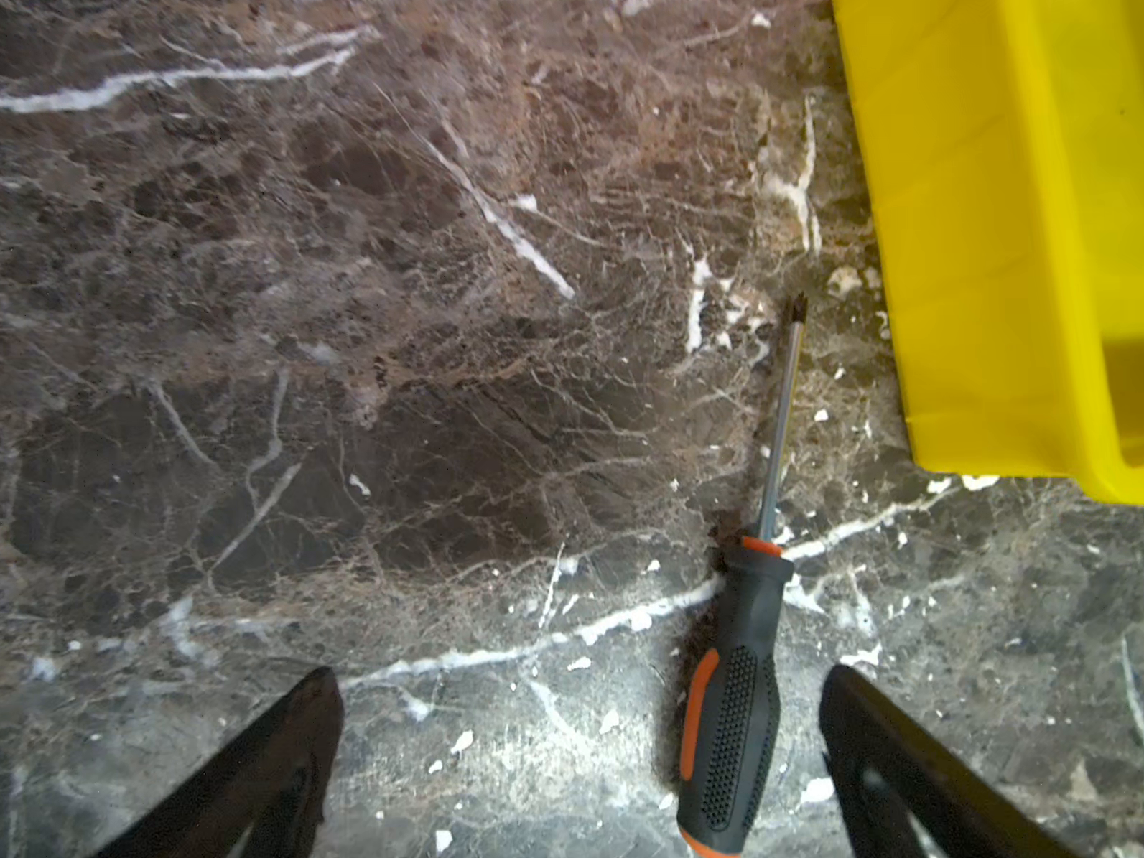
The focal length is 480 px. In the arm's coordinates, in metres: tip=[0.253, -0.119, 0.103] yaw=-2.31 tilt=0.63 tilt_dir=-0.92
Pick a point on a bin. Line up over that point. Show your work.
Bin: pixel (969, 260)
Spot straight below the gripper: (544, 600)
Error right in the picture ≈ 0.145 m
Error up in the picture ≈ 0.114 m
Picture right, in the arm's axes = (cos(yaw), sin(yaw)) = (cos(-2.31), sin(-2.31)) = (-0.674, -0.739)
Picture up, in the arm's axes = (-sin(yaw), cos(yaw)) = (0.739, -0.674)
Move = error right × picture right + error up × picture up = 0.145 × (-0.674, -0.739) + 0.114 × (0.739, -0.674) = (-0.013, -0.184) m
Goal = tip + move = (0.253, -0.119) + (-0.013, -0.184) = (0.240, -0.303) m
Length of the move = √((-0.013)² + (-0.184)²) = 0.184 m
Lined up before moving (within 0.02 m)? 0.184 ≥ 0.02, so no
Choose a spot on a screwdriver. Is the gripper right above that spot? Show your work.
Screwdriver: pixel (734, 716)
Spot straight below the gripper: (544, 600)
Error right in the picture ≈ 0.062 m
Error up in the picture ≈ -0.033 m
Picture right, in the arm's axes = (cos(yaw), sin(yaw)) = (cos(-2.31), sin(-2.31)) = (-0.674, -0.739)
Picture up, in the arm's axes = (-sin(yaw), cos(yaw)) = (0.739, -0.674)
Move = error right × picture right + error up × picture up = 0.062 × (-0.674, -0.739) + (-0.033) × (0.739, -0.674) = (-0.066, -0.024) m
Goal = tip + move = (0.253, -0.119) + (-0.066, -0.024) = (0.187, -0.143) m
Length of the move = √((-0.066)² + (-0.024)²) = 0.070 m
Lined up (within 0.02 m)? 0.070 ≥ 0.02, so no
